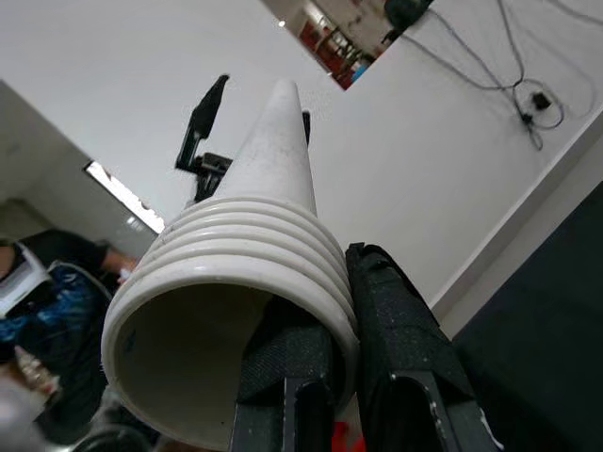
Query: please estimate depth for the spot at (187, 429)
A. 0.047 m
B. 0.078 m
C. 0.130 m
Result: B
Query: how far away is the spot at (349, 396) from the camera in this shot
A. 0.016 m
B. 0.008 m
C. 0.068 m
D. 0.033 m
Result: C
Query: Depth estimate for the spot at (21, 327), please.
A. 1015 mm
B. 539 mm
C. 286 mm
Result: A
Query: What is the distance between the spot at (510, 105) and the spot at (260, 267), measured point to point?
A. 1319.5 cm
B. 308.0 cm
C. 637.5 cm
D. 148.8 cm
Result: D
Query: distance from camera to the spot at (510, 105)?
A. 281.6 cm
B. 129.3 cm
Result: B
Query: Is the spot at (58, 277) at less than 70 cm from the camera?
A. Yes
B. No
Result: B
